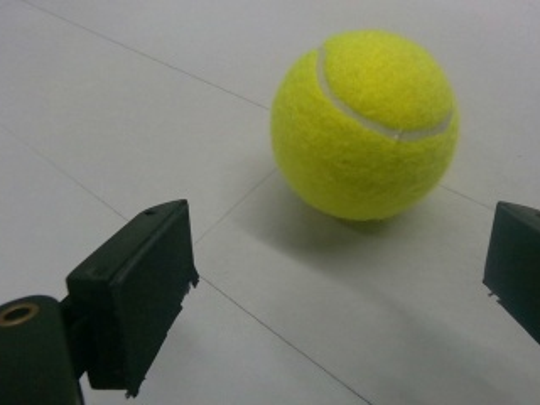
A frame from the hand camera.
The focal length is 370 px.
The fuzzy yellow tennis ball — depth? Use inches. 4.1 in
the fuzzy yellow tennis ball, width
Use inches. 2.3 in
